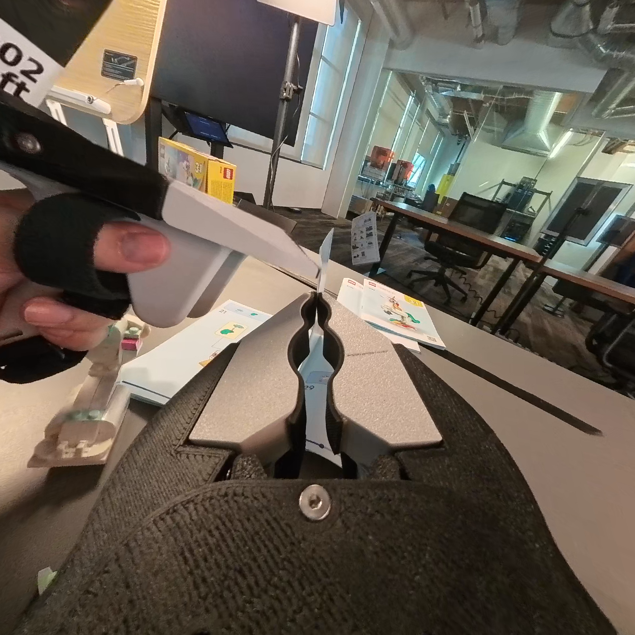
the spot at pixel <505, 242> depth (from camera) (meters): 2.016
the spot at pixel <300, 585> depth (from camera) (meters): 0.041
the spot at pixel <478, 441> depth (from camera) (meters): 0.064
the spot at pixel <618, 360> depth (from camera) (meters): 1.377
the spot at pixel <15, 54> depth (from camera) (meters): 0.112
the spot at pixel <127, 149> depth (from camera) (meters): 2.244
